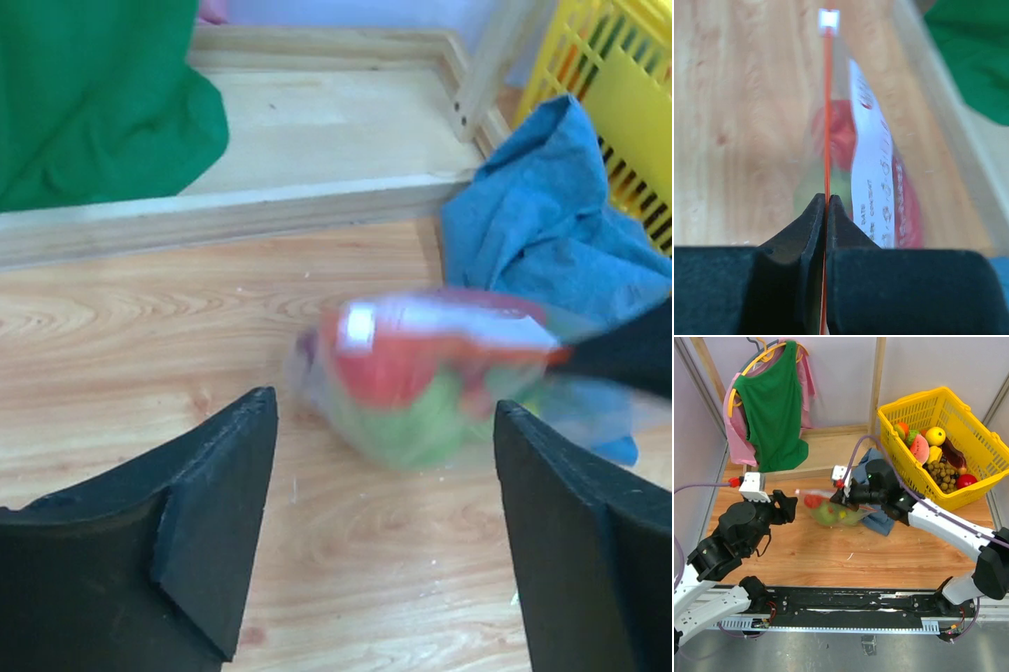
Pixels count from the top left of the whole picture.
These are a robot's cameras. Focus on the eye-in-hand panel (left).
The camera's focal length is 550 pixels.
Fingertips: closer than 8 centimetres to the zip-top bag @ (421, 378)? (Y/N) N
